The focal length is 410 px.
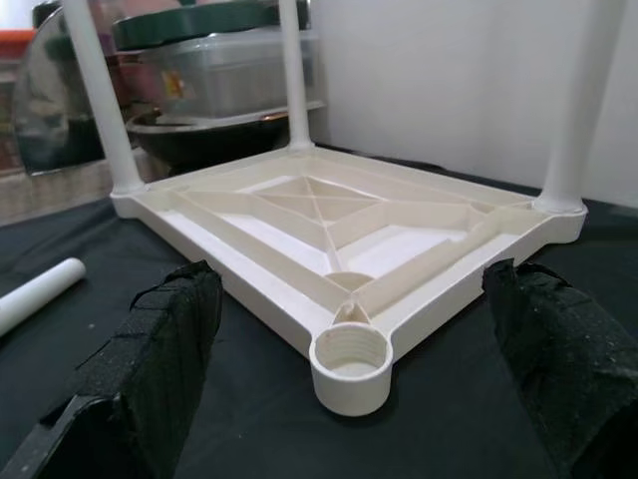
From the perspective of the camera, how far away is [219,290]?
10.3 centimetres

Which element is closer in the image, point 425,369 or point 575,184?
point 425,369

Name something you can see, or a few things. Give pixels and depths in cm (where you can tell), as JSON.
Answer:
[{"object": "loose white leg", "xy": [40, 295], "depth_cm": 40.8}, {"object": "black cloth", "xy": [449, 418], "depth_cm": 26.9}, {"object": "upturned white tabletop", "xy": [330, 224]}, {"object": "empty socket", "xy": [348, 365], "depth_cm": 28.9}]

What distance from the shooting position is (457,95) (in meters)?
0.683

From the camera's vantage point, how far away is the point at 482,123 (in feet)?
2.182

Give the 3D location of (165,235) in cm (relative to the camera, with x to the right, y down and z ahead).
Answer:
(-19.8, -0.2, 52.2)

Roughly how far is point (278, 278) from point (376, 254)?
117mm

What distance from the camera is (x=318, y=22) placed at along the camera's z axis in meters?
0.871

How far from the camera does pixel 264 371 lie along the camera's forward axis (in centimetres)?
31.6

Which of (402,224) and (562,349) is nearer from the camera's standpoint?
(562,349)

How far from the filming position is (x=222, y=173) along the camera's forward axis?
2.255ft

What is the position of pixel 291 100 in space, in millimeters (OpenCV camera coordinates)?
(-54, -260, 775)

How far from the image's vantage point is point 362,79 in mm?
827

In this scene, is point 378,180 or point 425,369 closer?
point 425,369

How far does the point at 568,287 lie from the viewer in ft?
0.271

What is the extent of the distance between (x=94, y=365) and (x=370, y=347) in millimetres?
244

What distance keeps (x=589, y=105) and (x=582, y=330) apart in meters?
0.453

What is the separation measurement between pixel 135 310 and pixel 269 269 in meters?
0.319
